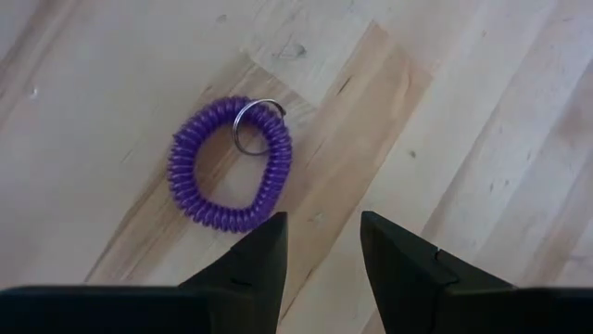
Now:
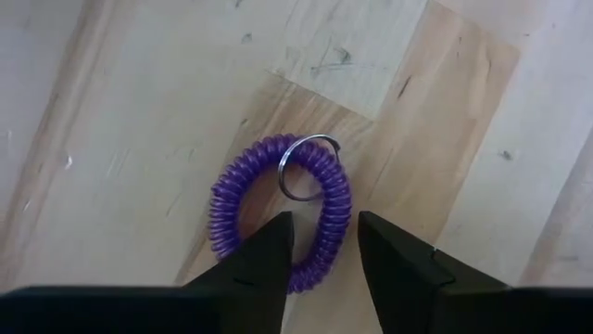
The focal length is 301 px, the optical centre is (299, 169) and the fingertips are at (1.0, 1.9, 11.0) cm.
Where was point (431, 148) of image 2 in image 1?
[358, 139]
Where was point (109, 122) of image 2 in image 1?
[83, 64]
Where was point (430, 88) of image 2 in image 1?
[363, 91]
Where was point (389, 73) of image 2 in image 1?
[334, 73]
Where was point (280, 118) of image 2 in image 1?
[240, 91]
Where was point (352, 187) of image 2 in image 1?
[293, 154]
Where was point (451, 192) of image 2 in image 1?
[369, 176]
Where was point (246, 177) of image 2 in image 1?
[206, 129]
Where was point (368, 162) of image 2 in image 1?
[308, 140]
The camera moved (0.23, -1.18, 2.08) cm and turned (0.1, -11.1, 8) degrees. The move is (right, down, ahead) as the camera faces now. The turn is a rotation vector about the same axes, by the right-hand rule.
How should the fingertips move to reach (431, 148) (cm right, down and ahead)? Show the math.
Same point in image 1: (358, 139)
Lens distortion: small
With the camera's turn undone = (358, 139) rotated by (-0.1, 11.1, -8) degrees = (416, 125)
Shift in y = 125 − 148 = -23 px
Pixels from centre = 125 − 169 = -44 px
Depth = (focal length × move down − pixels from centre × move ahead) / shift = (301 × (-1.18) − (-44) × 2.08) / (-23) = (-355.18 − (-91.52)) / (-23) = -263.66 / (-23) = 11.5 cm
Right of the camera = (x − centre x) × depth / focal length = (431 − 299) × 11.5 / 301 = 5.0 cm
Down from the camera = (y − centre y) × depth / focal length = (148 − 169) × 11.5 / 301 = -0.8 cm
From the fingertips = (right, down, depth) − fingertips = (5.0, -0.8, 11.5) − (1.0, 1.9, 11.0) = (4.0, -2.7, 0.5) cm
Would closing now pinch that exact spot? no
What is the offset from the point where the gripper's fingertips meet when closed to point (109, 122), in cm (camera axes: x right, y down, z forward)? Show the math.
Same point in image 1: (83, 64)
Lens distortion: small
With the camera's turn undone = (83, 64) rotated by (-0.1, 11.1, -8) degrees = (151, 100)
Shift in x = 151 − 109 = 42 px
Pixels from centre = 151 − 299 = -148 px
Depth = (focal length × move right − pixels from centre × move ahead) / shift = (301 × 0.23 − (-148) × 2.08) / 42 = (69.23 − (-307.84)) / 42 = 377.07 / 42 = 9.0 cm
Right of the camera = (x − centre x) × depth / focal length = (109 − 299) × 9.0 / 301 = -5.7 cm
Down from the camera = (y − centre y) × depth / focal length = (122 − 169) × 9.0 / 301 = -1.4 cm
From the fingertips = (right, down, depth) − fingertips = (-5.7, -1.4, 9.0) − (1.0, 1.9, 11.0) = (-6.7, -3.3, -2.0) cm
Would closing now pinch that exact spot? no
